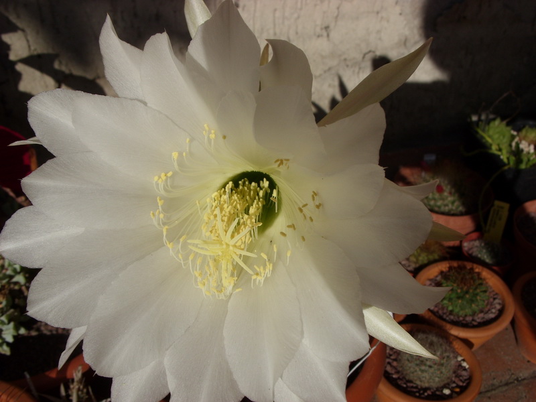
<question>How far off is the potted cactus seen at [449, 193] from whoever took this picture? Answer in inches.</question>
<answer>around 22.1 inches</answer>
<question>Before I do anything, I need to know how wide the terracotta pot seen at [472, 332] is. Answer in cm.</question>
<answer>around 8.4 centimetres</answer>
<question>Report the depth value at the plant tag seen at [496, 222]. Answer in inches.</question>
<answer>around 20.8 inches</answer>
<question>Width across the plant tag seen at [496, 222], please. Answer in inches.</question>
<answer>around 0.7 inches</answer>
